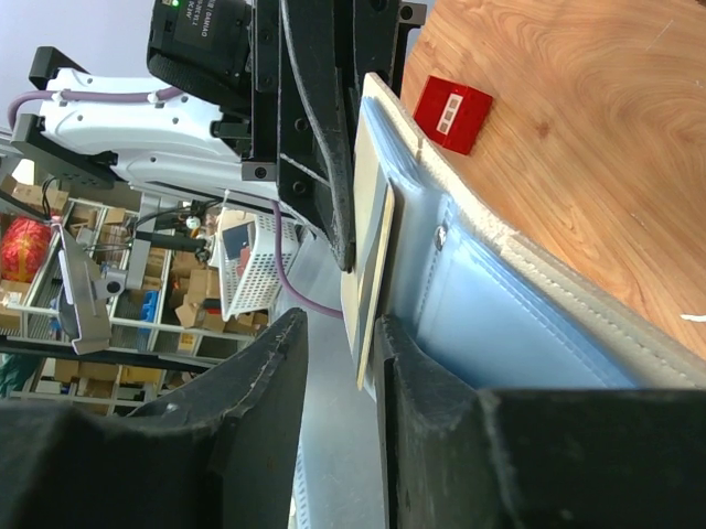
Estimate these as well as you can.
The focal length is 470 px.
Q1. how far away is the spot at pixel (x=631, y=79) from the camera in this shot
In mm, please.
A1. 331 mm

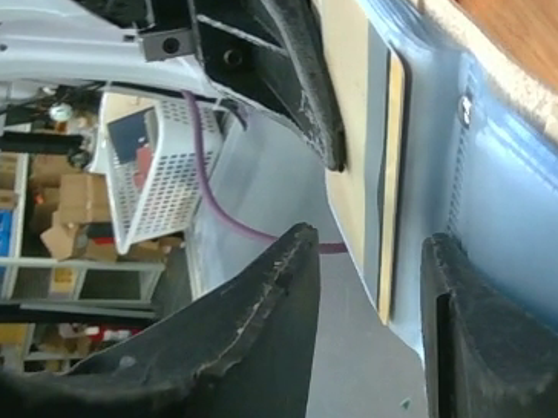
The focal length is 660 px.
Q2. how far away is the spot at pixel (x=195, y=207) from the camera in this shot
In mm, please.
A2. 1051 mm

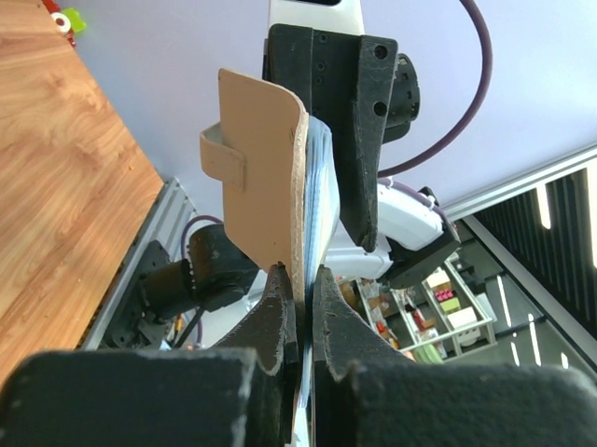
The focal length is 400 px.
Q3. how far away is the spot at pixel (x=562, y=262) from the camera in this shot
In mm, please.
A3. 3961 mm

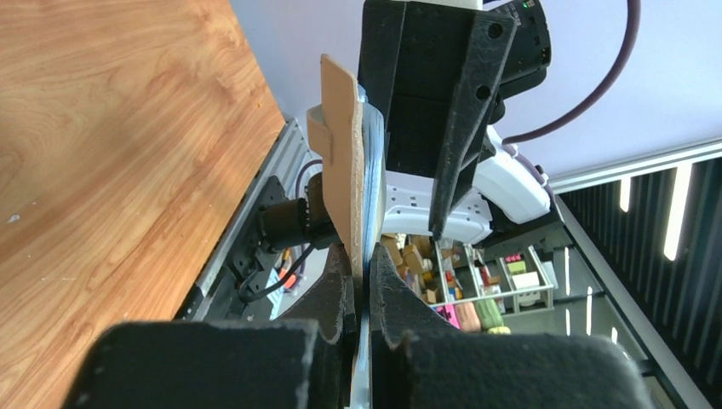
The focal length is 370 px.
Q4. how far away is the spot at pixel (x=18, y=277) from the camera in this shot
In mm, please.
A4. 215 mm

